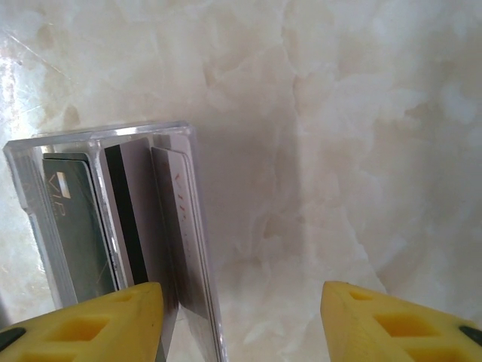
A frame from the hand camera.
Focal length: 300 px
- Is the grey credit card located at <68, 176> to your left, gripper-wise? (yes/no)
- Yes.
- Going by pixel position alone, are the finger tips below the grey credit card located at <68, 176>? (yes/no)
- Yes.
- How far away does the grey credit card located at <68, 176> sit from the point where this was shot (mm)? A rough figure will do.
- Approximately 115 millimeters.
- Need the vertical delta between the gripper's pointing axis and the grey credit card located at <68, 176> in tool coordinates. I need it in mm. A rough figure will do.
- Up: 25 millimeters.
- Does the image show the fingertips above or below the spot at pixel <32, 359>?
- Above.
